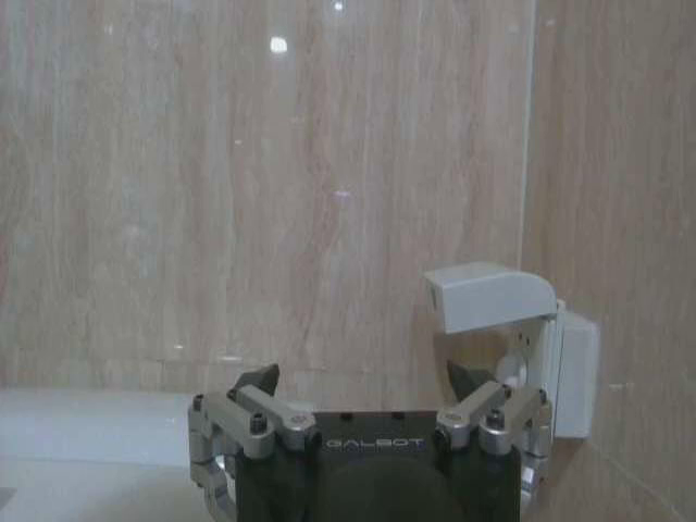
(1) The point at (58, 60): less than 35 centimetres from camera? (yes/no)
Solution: no
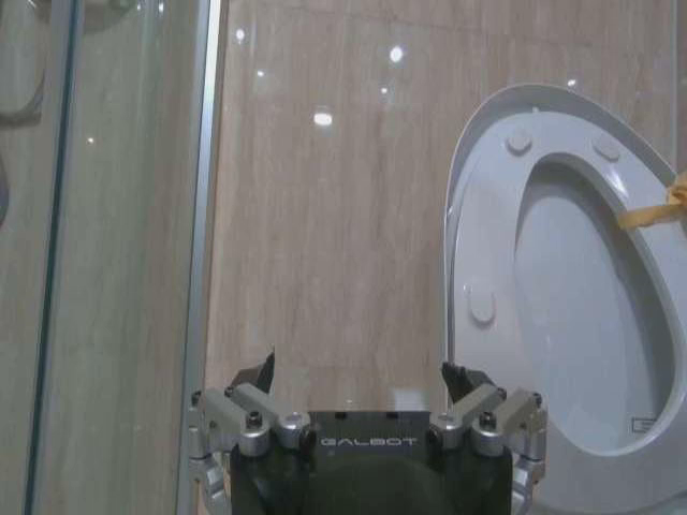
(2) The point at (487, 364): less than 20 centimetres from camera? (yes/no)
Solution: no
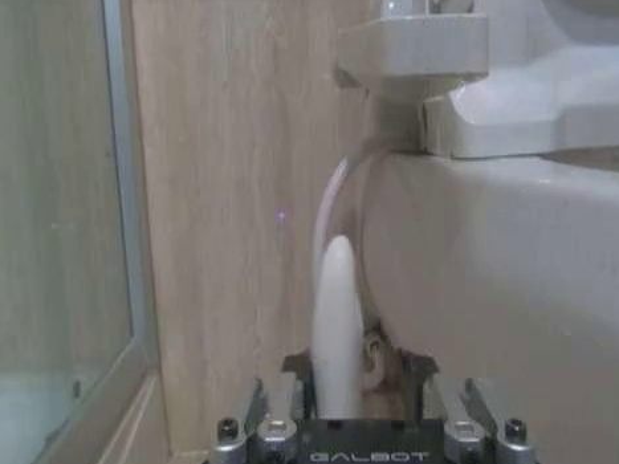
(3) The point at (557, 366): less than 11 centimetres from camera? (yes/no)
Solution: no
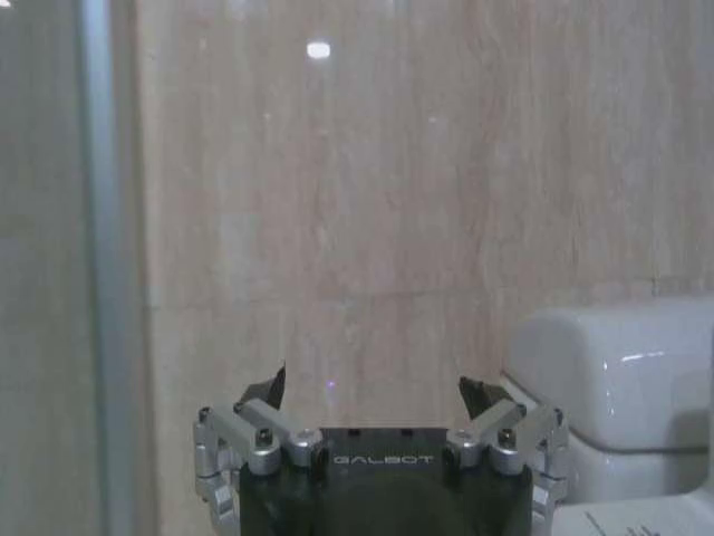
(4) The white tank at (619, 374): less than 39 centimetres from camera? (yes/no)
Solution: yes
